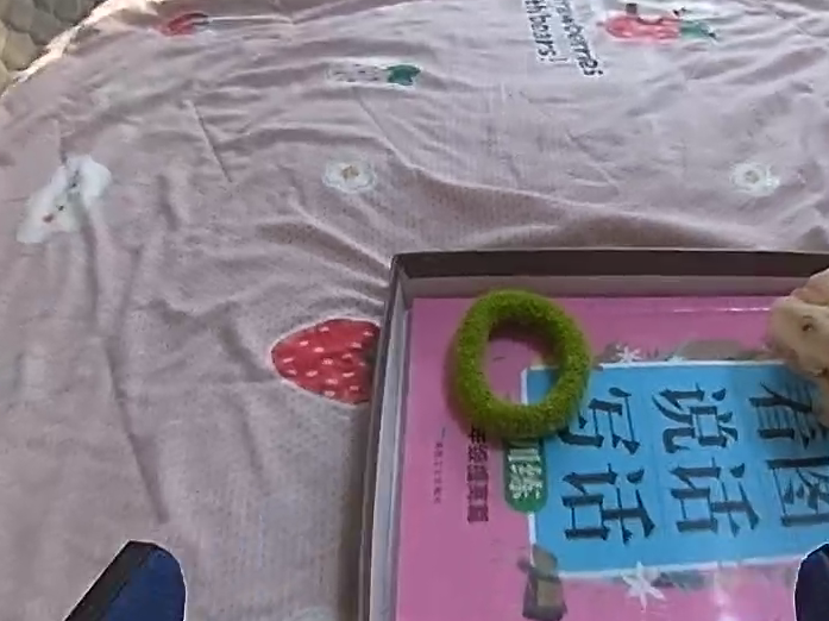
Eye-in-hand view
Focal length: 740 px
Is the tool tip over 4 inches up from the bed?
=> yes
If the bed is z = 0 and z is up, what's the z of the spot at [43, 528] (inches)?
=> 0.0 inches
